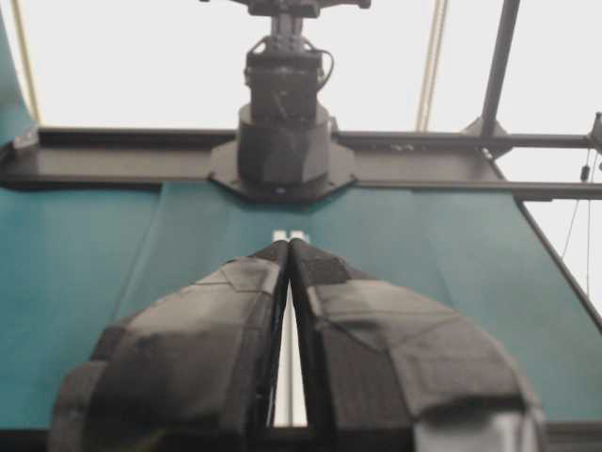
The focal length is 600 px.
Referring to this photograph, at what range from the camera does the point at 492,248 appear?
621 millimetres

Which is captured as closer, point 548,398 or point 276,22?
point 548,398

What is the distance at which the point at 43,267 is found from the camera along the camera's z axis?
578 mm

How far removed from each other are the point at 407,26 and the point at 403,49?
0.132ft

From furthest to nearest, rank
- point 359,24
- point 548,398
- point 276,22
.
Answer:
point 359,24, point 276,22, point 548,398

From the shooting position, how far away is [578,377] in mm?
460

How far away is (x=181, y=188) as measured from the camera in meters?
0.700

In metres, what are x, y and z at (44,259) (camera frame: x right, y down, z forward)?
(-0.242, 0.037, 0.590)

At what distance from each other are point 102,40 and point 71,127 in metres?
0.331

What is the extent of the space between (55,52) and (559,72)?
885 millimetres

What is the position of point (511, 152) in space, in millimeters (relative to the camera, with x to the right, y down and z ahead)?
(308, -98, 834)

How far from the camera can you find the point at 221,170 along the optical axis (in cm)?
70.5

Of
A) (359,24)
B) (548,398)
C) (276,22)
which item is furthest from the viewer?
(359,24)

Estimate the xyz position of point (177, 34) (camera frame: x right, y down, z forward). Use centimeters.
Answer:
(-19.7, -32.7, 104.1)

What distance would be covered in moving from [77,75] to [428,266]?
31.12 inches

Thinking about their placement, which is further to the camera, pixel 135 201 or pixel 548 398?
pixel 135 201

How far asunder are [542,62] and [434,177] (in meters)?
0.435

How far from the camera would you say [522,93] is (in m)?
1.044

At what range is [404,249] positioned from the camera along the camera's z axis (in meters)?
0.609

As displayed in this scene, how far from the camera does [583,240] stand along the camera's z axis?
65.1cm

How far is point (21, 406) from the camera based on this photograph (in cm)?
42.6

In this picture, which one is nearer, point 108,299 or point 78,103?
point 108,299

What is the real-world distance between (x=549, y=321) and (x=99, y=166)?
52.8 cm
